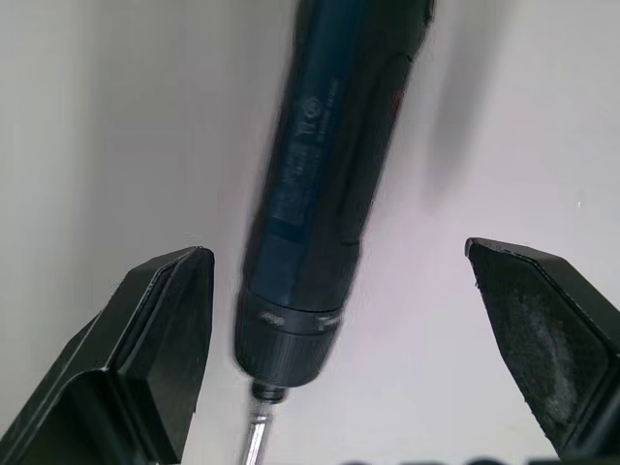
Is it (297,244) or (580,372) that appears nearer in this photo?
(580,372)

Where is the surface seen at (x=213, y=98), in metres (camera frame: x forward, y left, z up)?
(0.134, 0.034, 0.047)

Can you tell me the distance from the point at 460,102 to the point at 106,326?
12.0cm

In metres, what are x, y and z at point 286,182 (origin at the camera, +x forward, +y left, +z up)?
(0.106, 0.007, 0.013)

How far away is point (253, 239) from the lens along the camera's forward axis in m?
0.12

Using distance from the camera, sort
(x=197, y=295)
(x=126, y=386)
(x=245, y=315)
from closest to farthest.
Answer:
(x=126, y=386), (x=197, y=295), (x=245, y=315)

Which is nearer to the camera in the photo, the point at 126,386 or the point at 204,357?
the point at 126,386

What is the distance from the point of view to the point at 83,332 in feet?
0.21

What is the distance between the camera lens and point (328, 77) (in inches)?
3.90

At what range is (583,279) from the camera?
0.07 metres

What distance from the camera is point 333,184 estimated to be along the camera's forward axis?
0.10 meters

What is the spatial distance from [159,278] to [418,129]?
0.316 feet

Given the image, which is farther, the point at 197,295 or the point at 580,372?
the point at 197,295

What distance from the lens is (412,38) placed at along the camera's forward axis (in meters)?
0.10

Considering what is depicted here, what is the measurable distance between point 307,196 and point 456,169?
5.7cm

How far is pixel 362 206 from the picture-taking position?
11.2 cm

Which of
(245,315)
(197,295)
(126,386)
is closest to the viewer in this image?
(126,386)

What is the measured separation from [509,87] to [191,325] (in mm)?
120

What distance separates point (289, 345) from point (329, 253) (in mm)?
30

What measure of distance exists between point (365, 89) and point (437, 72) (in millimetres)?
38

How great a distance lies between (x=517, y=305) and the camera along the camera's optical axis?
0.08 m

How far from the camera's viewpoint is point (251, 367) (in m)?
0.12

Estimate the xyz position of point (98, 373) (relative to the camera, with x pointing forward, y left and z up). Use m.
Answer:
(0.057, 0.032, -0.022)
